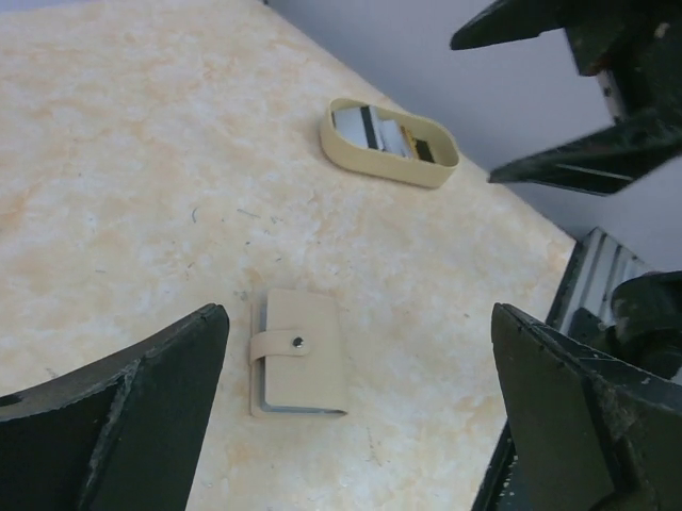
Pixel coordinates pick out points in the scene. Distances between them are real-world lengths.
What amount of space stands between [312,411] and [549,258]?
43.3 centimetres

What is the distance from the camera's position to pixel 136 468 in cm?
9.1

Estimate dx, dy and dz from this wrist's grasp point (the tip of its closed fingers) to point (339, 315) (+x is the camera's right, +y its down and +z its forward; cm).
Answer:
(-0.6, 3.9, 29.7)

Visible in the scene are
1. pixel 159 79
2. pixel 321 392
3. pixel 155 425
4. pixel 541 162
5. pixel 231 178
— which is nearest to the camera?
pixel 155 425

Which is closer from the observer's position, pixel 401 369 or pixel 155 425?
pixel 155 425

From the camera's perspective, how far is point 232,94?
594 millimetres

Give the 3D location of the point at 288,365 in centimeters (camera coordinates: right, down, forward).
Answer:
(-4.2, 8.7, 36.7)

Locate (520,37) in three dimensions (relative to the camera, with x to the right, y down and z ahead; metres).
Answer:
(0.117, -0.142, 0.294)

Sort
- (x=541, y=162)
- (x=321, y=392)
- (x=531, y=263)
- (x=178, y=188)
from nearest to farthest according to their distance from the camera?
1. (x=541, y=162)
2. (x=321, y=392)
3. (x=178, y=188)
4. (x=531, y=263)

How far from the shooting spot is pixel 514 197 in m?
0.702

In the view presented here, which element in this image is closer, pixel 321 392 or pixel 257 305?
pixel 321 392

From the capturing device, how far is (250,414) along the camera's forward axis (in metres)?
0.359

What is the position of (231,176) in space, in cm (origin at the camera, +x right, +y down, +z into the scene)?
(-11.8, -8.6, 50.5)

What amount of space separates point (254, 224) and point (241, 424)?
0.204 meters

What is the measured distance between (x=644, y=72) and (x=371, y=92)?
533mm

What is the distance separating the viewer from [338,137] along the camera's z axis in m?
0.551

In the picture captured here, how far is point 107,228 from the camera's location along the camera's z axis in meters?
0.411

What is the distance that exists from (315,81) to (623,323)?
0.519m

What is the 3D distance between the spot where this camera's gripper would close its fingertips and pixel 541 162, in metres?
0.163

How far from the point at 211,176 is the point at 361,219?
0.174 m

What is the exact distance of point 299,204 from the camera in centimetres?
51.8

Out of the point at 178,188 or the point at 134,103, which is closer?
the point at 178,188

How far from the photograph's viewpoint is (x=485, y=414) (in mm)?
439

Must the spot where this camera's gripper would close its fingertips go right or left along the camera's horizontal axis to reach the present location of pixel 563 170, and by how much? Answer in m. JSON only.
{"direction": "right", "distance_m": 0.122}

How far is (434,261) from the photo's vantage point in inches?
21.44

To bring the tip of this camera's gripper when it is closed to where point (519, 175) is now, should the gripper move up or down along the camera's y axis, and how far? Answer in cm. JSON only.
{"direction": "up", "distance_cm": 6.6}

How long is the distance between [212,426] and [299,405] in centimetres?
6.6
